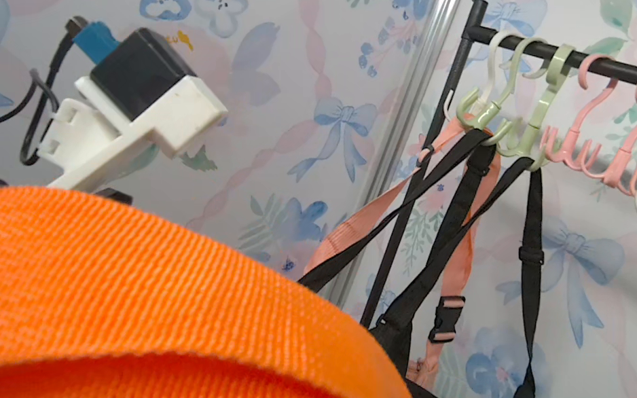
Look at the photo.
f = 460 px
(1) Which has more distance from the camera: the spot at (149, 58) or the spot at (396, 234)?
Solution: The spot at (396, 234).
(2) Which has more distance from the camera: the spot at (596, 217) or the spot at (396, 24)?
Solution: The spot at (396, 24).
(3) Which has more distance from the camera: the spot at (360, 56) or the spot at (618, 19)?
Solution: The spot at (360, 56).
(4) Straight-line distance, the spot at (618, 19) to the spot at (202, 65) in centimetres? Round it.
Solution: 61 cm.
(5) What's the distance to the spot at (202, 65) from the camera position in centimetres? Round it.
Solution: 68 cm.
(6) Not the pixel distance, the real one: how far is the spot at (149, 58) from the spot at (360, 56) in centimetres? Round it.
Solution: 64 cm.
